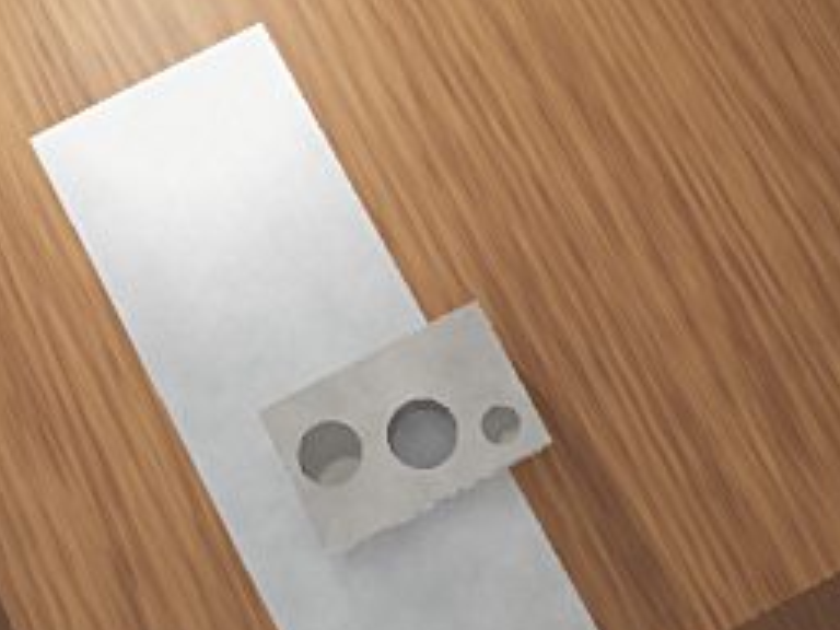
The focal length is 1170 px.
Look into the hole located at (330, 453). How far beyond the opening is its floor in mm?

16

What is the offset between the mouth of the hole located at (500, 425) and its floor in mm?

10

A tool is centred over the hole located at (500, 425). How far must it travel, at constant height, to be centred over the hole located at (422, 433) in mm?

54

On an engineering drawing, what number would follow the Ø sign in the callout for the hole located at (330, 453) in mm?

45

